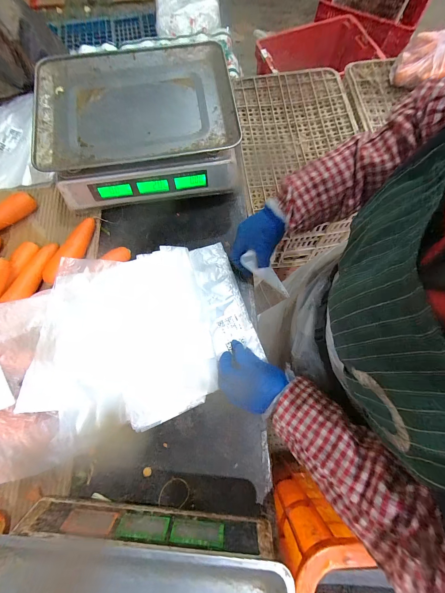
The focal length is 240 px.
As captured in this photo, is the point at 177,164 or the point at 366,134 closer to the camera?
the point at 366,134

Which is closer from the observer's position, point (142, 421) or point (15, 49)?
point (142, 421)

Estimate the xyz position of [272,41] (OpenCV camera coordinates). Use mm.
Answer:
(229, -1165, 1110)

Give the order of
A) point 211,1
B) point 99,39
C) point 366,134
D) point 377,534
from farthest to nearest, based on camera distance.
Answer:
point 99,39 → point 211,1 → point 366,134 → point 377,534

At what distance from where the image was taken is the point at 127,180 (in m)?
0.42

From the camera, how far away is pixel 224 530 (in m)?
0.31

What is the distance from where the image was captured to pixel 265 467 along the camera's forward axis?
14.17 inches

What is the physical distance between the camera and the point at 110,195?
0.43m

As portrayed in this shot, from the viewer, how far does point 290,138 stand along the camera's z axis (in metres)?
0.80

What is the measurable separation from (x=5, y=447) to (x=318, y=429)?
1.320 ft

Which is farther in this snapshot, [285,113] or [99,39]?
[99,39]

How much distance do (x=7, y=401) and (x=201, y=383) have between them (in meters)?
0.25

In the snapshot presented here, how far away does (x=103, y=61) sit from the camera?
0.41 meters

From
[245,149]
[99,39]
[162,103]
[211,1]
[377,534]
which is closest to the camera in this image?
[377,534]

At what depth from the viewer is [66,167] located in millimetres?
369

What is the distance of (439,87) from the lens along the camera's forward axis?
251 millimetres

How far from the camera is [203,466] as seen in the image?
36.7 centimetres

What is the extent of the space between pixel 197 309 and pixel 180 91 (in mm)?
379

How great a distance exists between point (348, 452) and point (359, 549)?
0.338 feet

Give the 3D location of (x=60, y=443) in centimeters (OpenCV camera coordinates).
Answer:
(-22.1, 20.0, 33.2)

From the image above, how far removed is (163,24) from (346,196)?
4.488 feet

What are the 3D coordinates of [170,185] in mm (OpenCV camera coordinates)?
(-94, -200, 439)

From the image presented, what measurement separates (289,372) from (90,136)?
0.49 m
